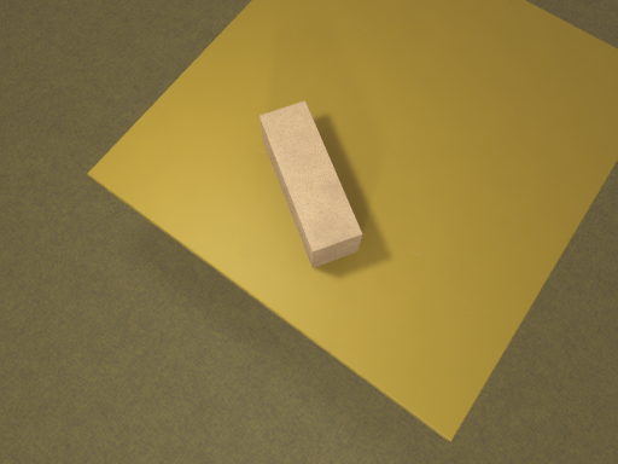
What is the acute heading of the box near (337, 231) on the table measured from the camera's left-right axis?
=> Approximately 70°.
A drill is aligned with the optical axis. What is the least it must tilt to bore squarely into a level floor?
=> Approximately 19°.
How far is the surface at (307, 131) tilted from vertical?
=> Approximately 90°.
